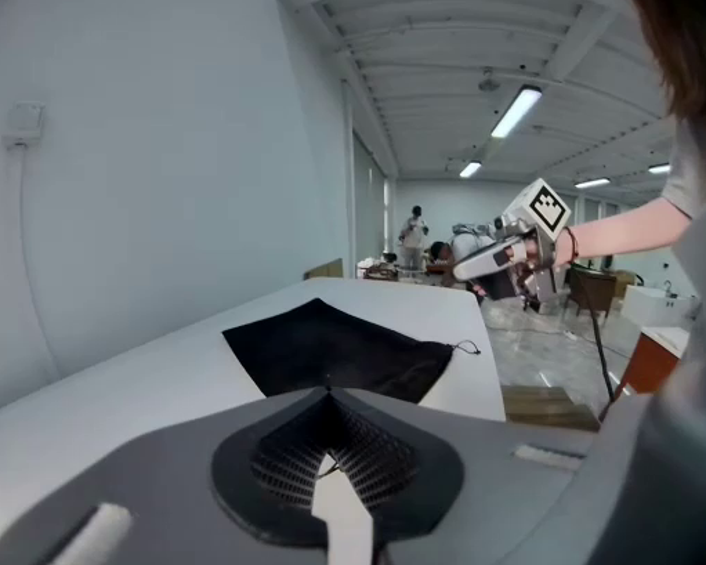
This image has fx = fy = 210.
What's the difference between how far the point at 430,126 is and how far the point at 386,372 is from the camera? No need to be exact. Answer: 101 inches
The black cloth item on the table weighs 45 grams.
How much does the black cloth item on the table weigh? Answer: 45 grams
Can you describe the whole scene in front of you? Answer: You are over a white table with a flat black cloth item that has a cord at one end, next to a plain pale wall. On the right, a person's arm reaches in with a handheld device carrying a white cube with a black-and-white marker. Farther back is a large room with people, furniture and ceiling lights.
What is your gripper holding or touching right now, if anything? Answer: Your gripper doesn't appear to be holding anything.
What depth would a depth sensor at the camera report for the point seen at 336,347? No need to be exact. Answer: 13 inches
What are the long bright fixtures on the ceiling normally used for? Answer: Lighting the room
